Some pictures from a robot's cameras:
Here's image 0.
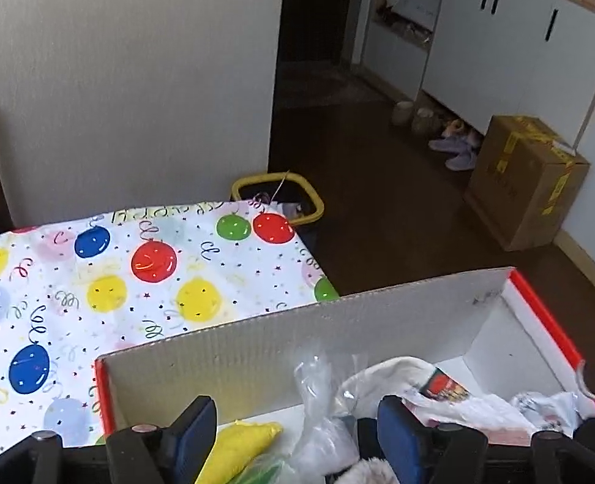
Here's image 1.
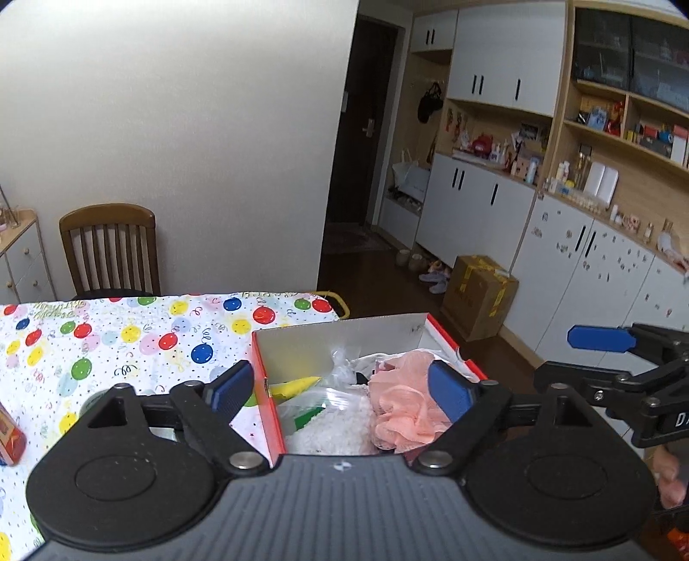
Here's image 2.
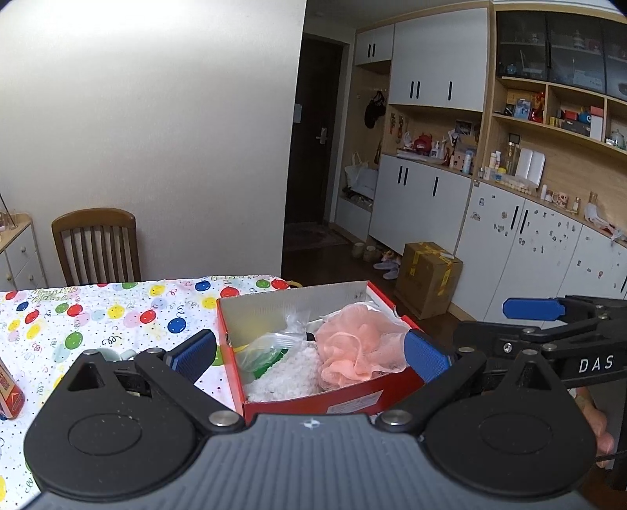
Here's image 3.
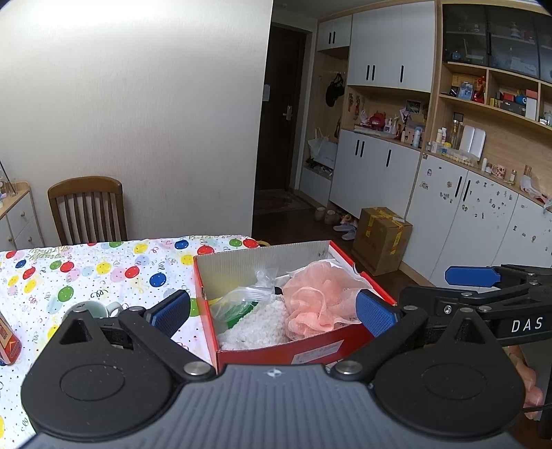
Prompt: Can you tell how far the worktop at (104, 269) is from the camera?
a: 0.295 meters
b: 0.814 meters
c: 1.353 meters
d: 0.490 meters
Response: d

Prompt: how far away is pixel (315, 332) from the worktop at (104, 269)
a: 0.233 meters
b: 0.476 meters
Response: b

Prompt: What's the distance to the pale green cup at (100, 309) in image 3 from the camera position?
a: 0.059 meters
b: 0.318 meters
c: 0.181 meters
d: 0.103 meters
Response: b

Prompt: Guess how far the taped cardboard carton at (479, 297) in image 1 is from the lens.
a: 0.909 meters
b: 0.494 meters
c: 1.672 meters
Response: c

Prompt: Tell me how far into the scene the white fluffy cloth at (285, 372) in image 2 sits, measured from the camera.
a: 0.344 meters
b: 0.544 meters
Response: a

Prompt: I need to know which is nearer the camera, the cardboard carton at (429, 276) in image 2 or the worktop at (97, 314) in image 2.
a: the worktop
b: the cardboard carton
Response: a

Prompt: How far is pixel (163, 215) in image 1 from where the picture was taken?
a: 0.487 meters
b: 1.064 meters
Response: b

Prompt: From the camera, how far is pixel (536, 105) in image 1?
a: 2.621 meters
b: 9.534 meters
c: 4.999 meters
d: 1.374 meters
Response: d

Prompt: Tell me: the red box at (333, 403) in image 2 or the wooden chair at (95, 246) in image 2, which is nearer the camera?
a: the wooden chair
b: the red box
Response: b

